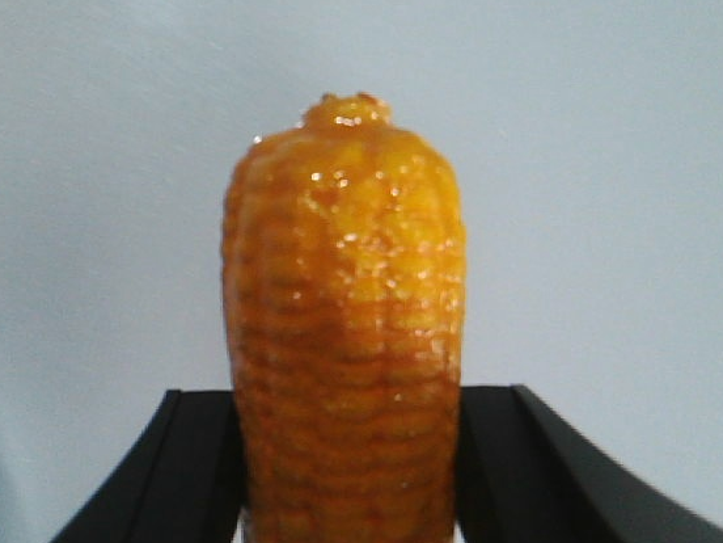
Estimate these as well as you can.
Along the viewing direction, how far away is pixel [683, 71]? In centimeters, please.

The camera is 24.6 centimeters from pixel [683, 71].

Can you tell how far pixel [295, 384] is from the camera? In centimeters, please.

It's about 9.3 centimeters away.

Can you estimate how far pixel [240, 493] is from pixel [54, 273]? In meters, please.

Roughly 0.137 meters in a straight line.

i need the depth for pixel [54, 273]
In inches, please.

Estimated at 8.2 inches.

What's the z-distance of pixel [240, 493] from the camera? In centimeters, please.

Roughly 10.4 centimeters.

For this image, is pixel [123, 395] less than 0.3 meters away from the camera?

yes

